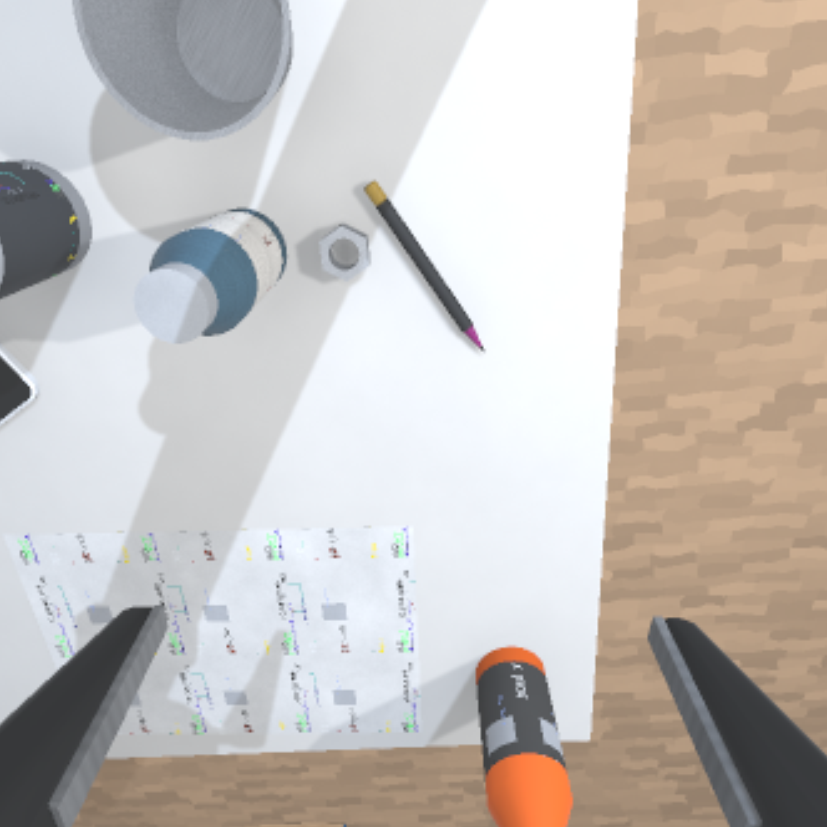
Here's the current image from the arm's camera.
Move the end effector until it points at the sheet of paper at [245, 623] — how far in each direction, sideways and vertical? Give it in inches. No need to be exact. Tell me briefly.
Slide 5 in left and 11 in down.
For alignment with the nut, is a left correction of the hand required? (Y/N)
Y
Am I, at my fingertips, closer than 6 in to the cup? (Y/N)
N
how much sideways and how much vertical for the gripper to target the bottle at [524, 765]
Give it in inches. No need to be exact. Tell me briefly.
The move is 3 in right and 12 in down.
